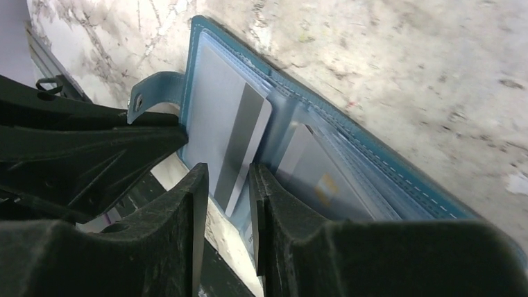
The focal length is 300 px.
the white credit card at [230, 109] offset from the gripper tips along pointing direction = 3 centimetres.
